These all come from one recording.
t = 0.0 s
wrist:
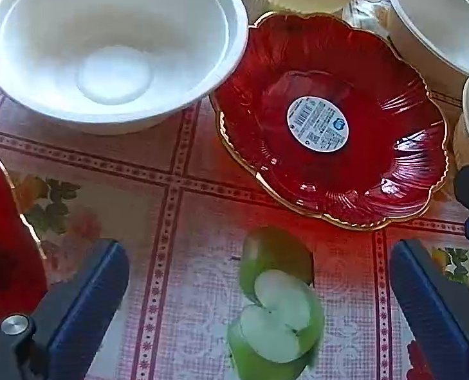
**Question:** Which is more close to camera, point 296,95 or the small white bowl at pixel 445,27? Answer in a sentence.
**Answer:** Point 296,95 is the nearer one.

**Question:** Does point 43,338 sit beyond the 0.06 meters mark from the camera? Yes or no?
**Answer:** yes

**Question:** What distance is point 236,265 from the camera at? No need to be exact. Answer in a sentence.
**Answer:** It's about 0.21 meters away.

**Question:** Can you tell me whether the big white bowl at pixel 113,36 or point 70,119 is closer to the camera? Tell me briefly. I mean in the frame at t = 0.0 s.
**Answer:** Point 70,119.

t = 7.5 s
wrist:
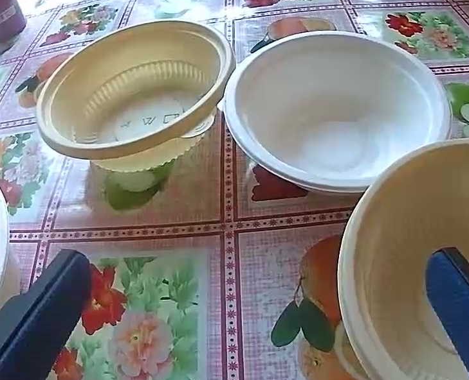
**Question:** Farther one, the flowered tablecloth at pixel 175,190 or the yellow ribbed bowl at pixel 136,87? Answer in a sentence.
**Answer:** That would be the yellow ribbed bowl.

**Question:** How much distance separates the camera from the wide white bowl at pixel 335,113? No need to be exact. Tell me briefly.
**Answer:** Roughly 0.26 meters from the viewpoint.

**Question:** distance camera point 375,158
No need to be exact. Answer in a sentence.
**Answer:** That's 0.24 meters.

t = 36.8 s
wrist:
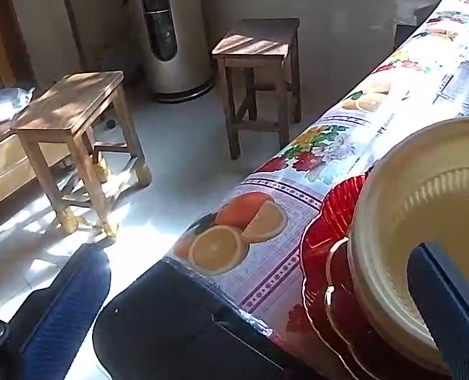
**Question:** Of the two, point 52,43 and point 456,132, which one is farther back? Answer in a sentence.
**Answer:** The more distant is point 52,43.

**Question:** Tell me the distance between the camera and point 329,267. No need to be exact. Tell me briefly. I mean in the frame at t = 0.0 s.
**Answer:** Roughly 0.22 meters from the viewpoint.

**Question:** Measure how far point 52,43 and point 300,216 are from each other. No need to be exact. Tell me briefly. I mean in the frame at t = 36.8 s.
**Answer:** About 1.83 meters, straight-line.

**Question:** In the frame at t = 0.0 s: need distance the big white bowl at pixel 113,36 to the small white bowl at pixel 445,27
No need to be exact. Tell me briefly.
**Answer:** Looks like 0.31 meters.

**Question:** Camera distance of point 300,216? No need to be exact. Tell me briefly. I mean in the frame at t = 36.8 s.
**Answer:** 0.31 meters, roughly.

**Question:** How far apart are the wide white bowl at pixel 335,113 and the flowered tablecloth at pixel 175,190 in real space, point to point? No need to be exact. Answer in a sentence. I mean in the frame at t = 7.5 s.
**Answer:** The distance is about 0.12 meters.

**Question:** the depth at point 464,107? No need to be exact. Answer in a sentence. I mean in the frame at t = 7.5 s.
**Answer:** It's about 0.26 meters away.

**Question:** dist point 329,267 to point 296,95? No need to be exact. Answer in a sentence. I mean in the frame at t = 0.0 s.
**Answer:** It's about 0.12 meters.

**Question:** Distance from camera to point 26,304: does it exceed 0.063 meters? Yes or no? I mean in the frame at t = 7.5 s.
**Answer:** yes

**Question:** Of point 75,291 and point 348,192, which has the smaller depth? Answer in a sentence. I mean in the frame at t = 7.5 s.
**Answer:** Point 75,291 is nearer the lens.

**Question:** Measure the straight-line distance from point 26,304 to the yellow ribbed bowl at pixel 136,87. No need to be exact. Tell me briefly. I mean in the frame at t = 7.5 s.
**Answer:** Looks like 0.26 meters.

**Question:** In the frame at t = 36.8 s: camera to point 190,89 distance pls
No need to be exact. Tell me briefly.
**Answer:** Roughly 2.04 meters from the viewpoint.

